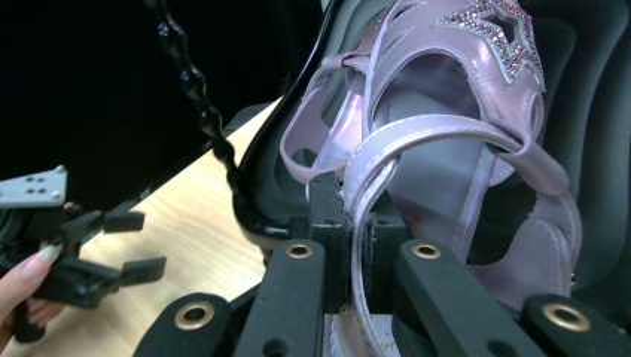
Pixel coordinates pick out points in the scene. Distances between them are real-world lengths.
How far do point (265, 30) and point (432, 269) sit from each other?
5.091 feet

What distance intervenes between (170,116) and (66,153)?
0.37 meters

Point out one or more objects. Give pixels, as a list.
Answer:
- sandal (447,149)

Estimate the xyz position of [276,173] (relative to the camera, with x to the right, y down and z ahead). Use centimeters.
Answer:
(-3.2, -0.5, 26.9)

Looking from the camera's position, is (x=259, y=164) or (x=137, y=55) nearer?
(x=259, y=164)

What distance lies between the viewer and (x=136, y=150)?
125.2 centimetres

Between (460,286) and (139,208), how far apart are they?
1.600 ft

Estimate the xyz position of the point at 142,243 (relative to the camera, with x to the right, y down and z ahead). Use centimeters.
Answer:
(-21.7, 8.1, 40.5)

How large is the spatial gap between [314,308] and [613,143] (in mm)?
198

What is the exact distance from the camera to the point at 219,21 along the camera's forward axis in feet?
4.18

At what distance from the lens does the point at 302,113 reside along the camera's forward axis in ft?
0.69

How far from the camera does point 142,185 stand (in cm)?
131.9

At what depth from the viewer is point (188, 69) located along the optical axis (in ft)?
0.67

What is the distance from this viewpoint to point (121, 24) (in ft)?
3.46

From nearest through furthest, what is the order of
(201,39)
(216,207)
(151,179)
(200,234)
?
(200,234) → (216,207) → (201,39) → (151,179)

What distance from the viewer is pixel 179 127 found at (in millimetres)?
1337

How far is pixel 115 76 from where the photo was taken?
3.618 ft

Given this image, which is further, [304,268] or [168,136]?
[168,136]
